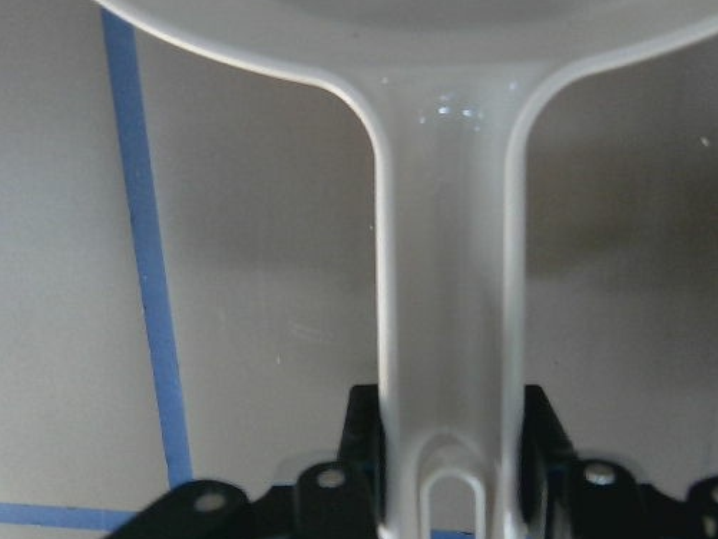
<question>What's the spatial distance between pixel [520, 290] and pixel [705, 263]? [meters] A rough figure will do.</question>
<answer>0.09 meters</answer>
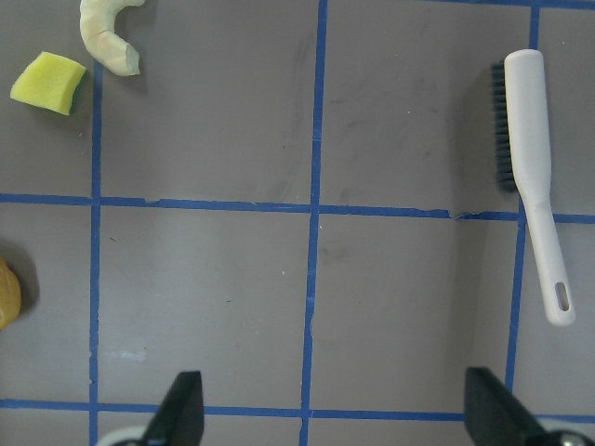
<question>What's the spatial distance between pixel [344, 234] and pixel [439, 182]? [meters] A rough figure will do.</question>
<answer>0.12 meters</answer>
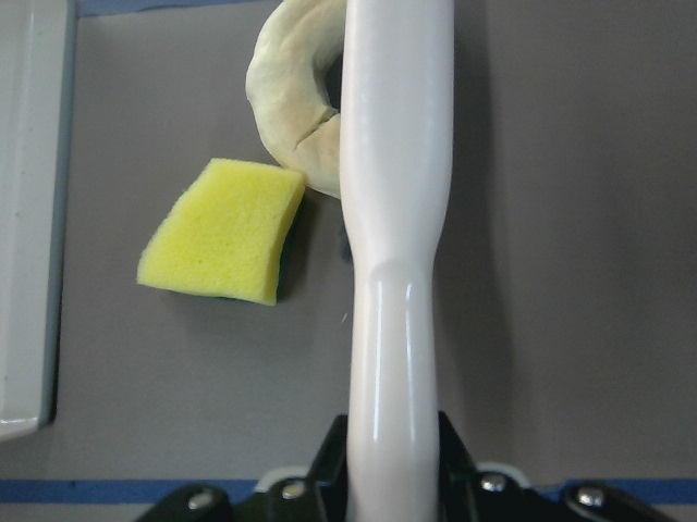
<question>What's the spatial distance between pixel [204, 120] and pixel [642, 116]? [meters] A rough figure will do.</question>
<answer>0.20 meters</answer>
